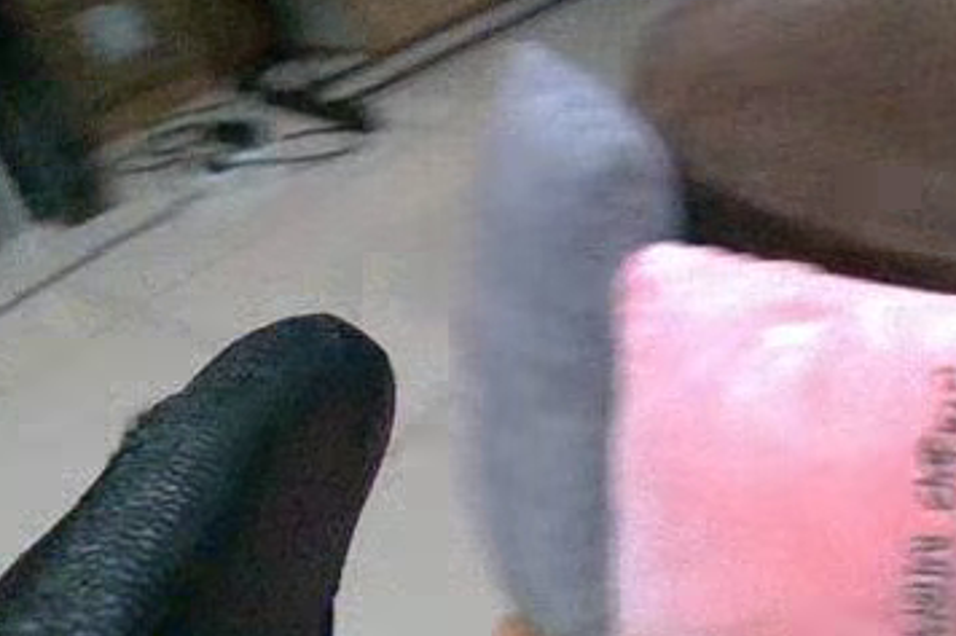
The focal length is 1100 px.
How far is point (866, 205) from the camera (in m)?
0.547
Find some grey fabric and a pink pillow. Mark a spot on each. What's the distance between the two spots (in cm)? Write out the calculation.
Grey fabric: at (576, 186), depth ~ 61.2 cm
Pink pillow: at (844, 481), depth ~ 48.5 cm
Offset across the image ~ 19.1 cm
Depth offset = 61.2 - 48.5 = 12.7 cm
Straight-line distance = sqrt(offset across the image**2 + depth offset**2) = sqrt(19.1**2 + 12.7**2) = 22.9 cm
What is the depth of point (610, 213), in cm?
61.3
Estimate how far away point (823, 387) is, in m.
0.501
